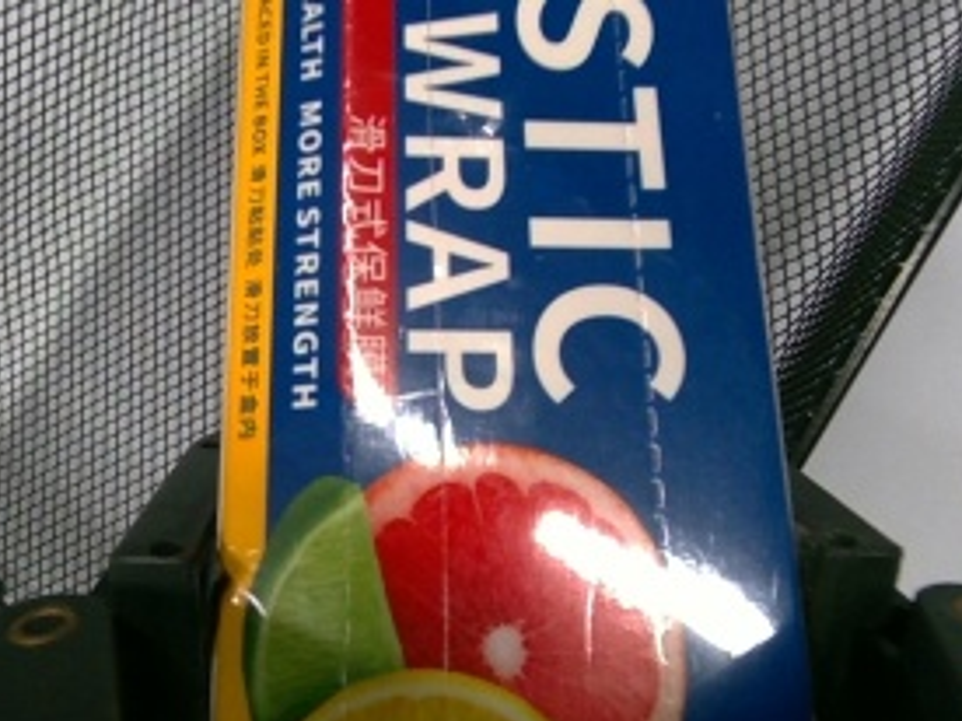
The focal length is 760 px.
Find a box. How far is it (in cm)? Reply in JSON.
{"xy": [512, 670], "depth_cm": 7.2}
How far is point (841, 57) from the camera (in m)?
0.174
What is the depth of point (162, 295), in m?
0.203
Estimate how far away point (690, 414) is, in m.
0.077
